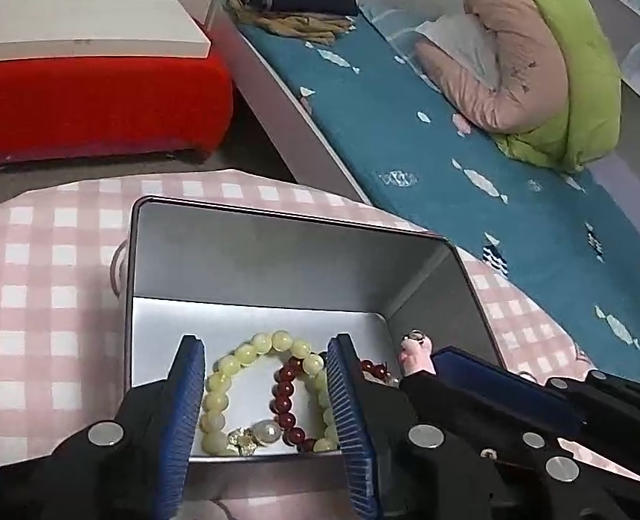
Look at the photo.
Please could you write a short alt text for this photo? A robotic gripper reaches toward beaded bracelets in an open metal box beside a bed.
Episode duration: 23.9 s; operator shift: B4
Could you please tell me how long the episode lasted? The episode lasted 23.9 s.
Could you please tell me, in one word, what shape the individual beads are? Round
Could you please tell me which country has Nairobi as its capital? Kenya
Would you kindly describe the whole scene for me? A gripper with blue ridged finger pads reaches toward an open metal box holding beaded bracelets, which sits on a pink and white checked cloth. Behind it is a bed with a blue-green fish-patterned sheet and rolled-up bedding in pink and green. A bright red cover with a white slab on top is at the upper left.
What's the depth of the surface at (309,341) in this frame, in metres? A rough figure will do. 0.23
